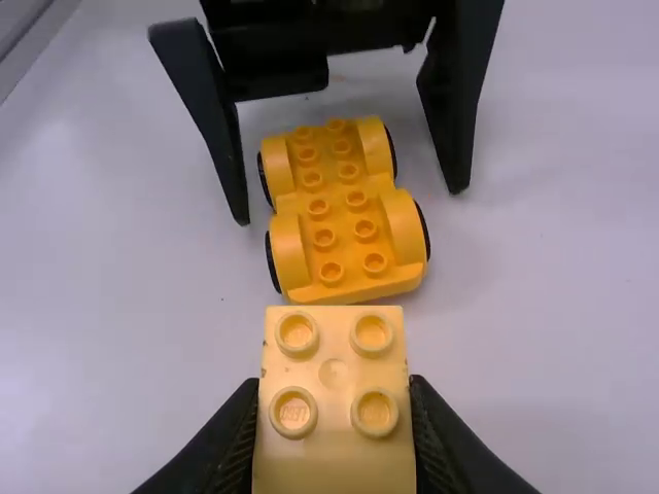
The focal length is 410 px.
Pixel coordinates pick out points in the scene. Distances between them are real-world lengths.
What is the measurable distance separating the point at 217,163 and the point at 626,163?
0.18m

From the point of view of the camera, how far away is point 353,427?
0.266ft

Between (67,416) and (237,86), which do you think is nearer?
(67,416)

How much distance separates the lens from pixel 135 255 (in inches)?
7.59

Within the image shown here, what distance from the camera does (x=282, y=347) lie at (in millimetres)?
89

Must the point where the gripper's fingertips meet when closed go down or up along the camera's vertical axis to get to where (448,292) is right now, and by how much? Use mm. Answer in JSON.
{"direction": "up", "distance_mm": 19}

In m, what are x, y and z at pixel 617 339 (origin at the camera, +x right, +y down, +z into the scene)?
(0.101, 0.031, 0.141)

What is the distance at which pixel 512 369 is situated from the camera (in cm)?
14.0

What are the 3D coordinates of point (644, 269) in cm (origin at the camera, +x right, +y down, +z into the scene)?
(12.1, 0.7, 15.4)

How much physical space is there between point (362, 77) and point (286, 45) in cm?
7.4

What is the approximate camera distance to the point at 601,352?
0.14 meters

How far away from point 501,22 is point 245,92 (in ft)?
0.60

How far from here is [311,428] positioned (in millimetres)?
80

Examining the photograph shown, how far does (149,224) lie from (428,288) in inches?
5.50

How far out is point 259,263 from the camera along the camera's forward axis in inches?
7.10

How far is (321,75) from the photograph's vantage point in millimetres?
201

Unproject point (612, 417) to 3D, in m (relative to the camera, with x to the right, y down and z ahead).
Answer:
(0.090, 0.053, 0.128)

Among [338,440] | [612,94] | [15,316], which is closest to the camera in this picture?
[338,440]

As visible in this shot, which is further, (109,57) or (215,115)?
(109,57)

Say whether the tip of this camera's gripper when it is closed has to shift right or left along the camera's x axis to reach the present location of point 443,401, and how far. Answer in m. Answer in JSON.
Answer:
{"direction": "right", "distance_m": 0.021}

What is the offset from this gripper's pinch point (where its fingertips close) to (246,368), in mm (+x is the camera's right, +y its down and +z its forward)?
(-33, 10, 59)

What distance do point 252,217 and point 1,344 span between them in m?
0.12

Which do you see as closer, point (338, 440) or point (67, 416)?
point (338, 440)

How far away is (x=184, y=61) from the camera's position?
0.15 m

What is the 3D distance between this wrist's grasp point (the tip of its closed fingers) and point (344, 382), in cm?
1.1

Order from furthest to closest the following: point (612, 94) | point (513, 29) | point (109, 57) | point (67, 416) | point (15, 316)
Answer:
point (109, 57)
point (513, 29)
point (612, 94)
point (15, 316)
point (67, 416)

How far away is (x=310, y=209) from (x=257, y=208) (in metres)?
0.04
